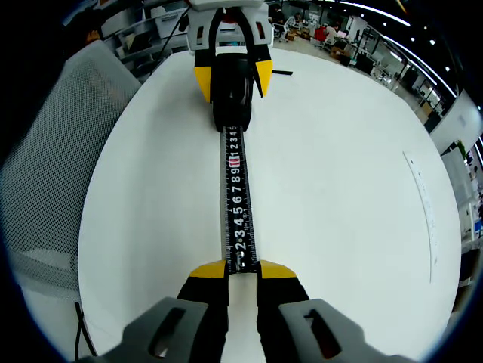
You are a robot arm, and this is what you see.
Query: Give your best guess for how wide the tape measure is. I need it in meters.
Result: 0.021 metres
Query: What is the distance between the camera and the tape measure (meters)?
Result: 0.117 metres
